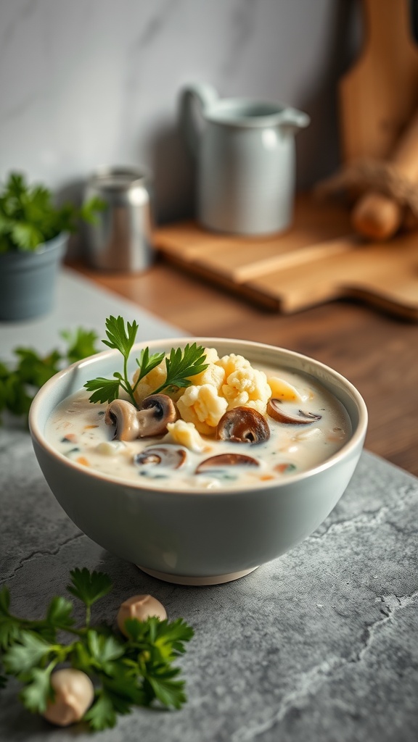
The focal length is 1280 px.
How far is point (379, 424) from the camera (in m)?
0.84
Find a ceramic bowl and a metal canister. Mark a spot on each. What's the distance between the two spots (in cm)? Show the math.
Ceramic bowl: pixel (196, 513), depth: about 58.6 cm
Metal canister: pixel (120, 220), depth: about 109.0 cm
Gap in the image plane: about 20.5 cm
Depth gap = 109.0 - 58.6 = 50.4 cm
Straight-line distance = sqrt(gap in the image plane^2 + depth gap^2) = sqrt(20.5^2 + 50.4^2) = 54.4 cm
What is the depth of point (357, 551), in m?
0.69
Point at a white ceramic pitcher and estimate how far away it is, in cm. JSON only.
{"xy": [241, 160], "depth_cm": 110.0}
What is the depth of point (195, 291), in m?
1.07
